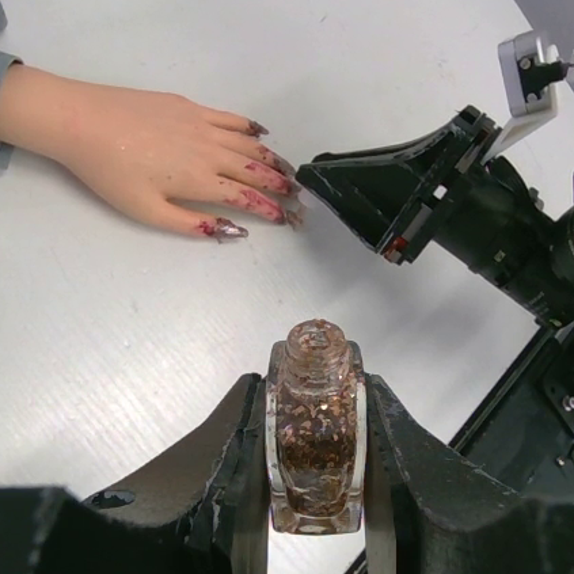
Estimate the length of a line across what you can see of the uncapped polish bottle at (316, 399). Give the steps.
Physical size: about 4.8 cm
Edge pixels: (316, 319), (316, 535)
Size in pixels = 535 - 319 = 216 px
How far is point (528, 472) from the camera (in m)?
0.508
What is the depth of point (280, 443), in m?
0.118
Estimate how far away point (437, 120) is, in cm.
56.2
